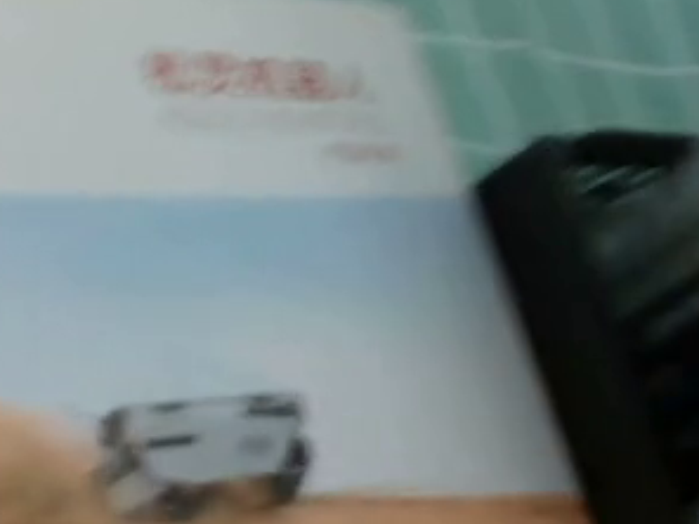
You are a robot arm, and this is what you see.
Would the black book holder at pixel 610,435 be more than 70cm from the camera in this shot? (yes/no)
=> no
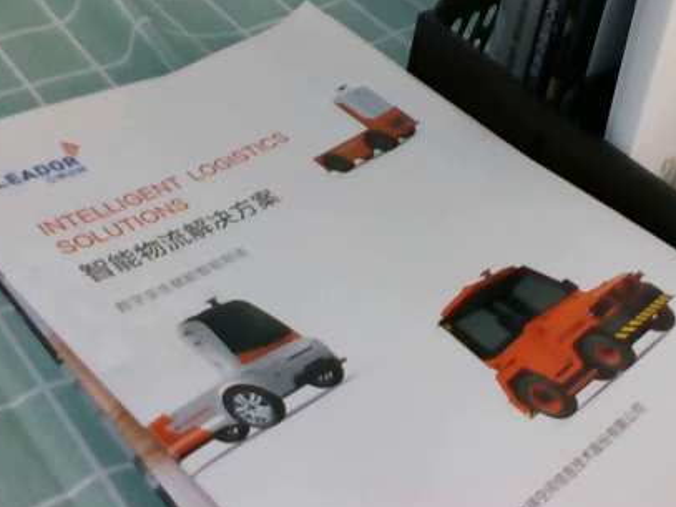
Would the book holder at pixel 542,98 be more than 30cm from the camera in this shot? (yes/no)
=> yes
